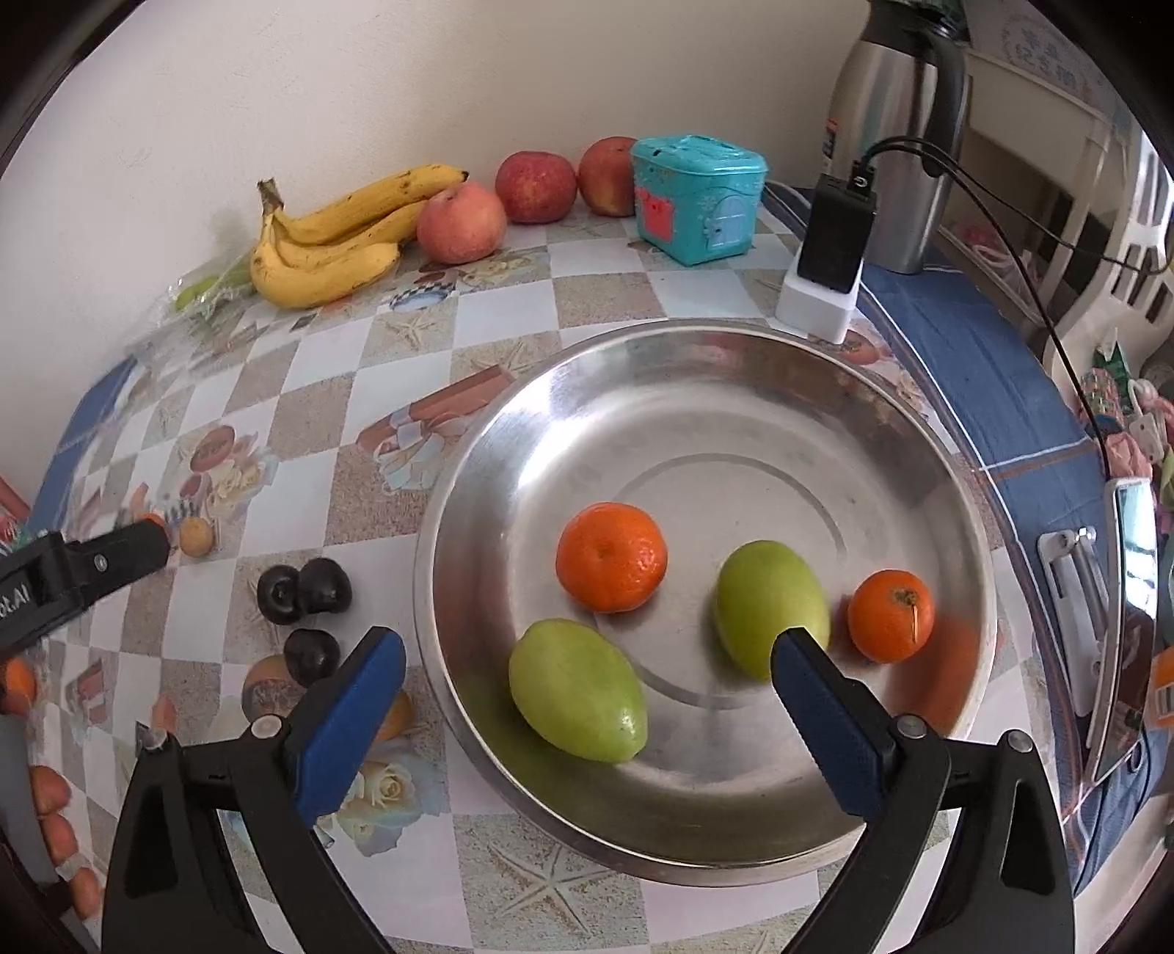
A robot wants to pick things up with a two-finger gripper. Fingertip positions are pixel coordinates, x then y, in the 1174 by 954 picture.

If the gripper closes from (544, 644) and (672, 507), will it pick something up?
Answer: No

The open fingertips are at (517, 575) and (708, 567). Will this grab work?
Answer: Yes

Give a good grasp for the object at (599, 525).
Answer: [[536, 574], [689, 565]]

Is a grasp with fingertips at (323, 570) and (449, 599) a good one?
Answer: No

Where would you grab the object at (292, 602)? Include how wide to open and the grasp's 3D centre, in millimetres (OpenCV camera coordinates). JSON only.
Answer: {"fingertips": [[312, 647], [313, 552]], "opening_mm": 47, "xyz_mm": [-126, 43, 177]}

